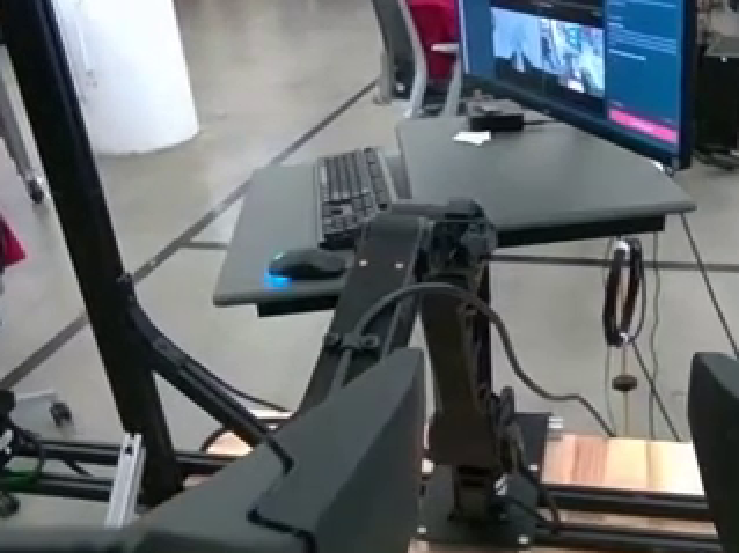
Prompt: Which is closer to the camera if you compare the spot at (151, 255) and the spot at (649, 320)?
Response: The spot at (649, 320) is the nearer one.

Prompt: How much depth separates the spot at (79, 116) from the spot at (279, 19)?
Response: Approximately 18.2 feet.

Prompt: Tell me how far it is between the spot at (52, 299) and the spot at (649, 320).
Response: Roughly 7.7 feet.

